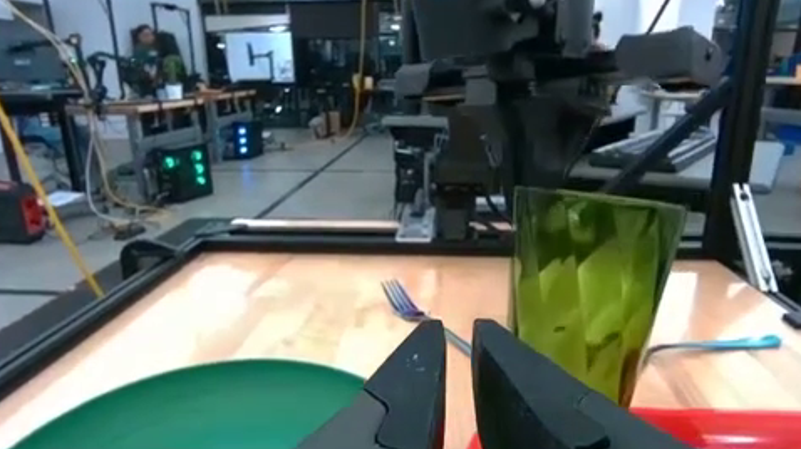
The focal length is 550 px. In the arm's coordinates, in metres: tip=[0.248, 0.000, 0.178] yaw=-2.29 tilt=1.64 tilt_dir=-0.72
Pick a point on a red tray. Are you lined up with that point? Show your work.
Red tray: at (726, 434)
Spot straight below the gripper: below the picture
Gap right in the picture ≈ 0.201 m
Gap up in the picture ≈ 0.218 m
Picture right, in the arm's axes = (cos(yaw), sin(yaw)) = (cos(-2.29), sin(-2.29)) = (-0.659, -0.752)
Picture up, in the arm's axes = (-sin(yaw), cos(yaw)) = (0.752, -0.659)
Move = gap right * picture right + gap up * picture up = 0.201 * (-0.659, -0.752) + 0.218 * (0.752, -0.659) = (0.031, -0.295) m
New position = tip + move = (0.248, 0.000) + (0.031, -0.295) = (0.279, -0.295) m
Length of the move = sqrt(0.031^2 + (-0.295)^2) = 0.297 m
Lined up (within 0.02 m)? 0.297 >= 0.02, so no
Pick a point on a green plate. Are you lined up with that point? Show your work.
Green plate: at (245, 406)
Spot straight below the gripper: below the picture
Gap right in the picture ≈ -0.131 m
Gap up in the picture ≈ 0.244 m
Picture right, in the arm's axes = (cos(yaw), sin(yaw)) = (cos(-2.29), sin(-2.29)) = (-0.659, -0.752)
Picture up, in the arm's axes = (-sin(yaw), cos(yaw)) = (0.752, -0.659)
Move = gap right * picture right + gap up * picture up = -0.131 * (-0.659, -0.752) + 0.244 * (0.752, -0.659) = (0.270, -0.062) m
New position = tip + move = (0.248, 0.000) + (0.270, -0.062) = (0.518, -0.062) m
Length of the move = sqrt(0.270^2 + (-0.062)^2) = 0.277 m
Lined up (within 0.02 m)? 0.277 >= 0.02, so no
